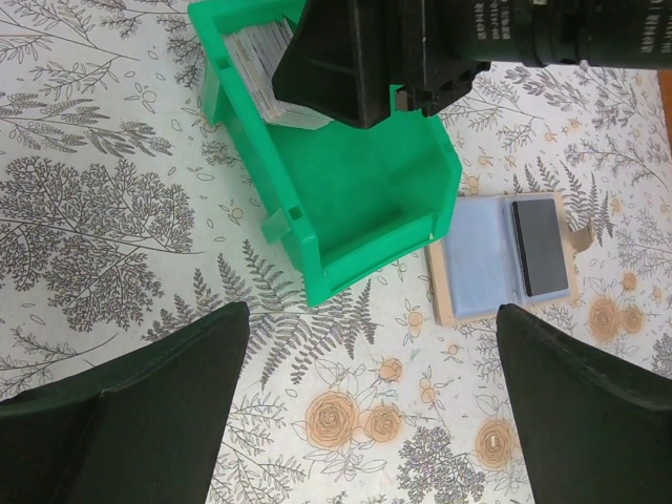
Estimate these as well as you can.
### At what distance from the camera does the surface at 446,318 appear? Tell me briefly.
About 0.355 meters from the camera.

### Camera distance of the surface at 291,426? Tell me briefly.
0.312 meters or so.

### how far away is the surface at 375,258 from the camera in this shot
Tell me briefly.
Around 0.309 meters.

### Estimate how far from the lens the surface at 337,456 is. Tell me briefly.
Roughly 0.319 meters from the viewpoint.

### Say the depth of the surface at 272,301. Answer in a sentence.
That's 0.319 meters.

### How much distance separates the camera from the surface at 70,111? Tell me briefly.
0.294 meters, roughly.

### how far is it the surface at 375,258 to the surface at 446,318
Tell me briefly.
Roughly 0.091 meters.

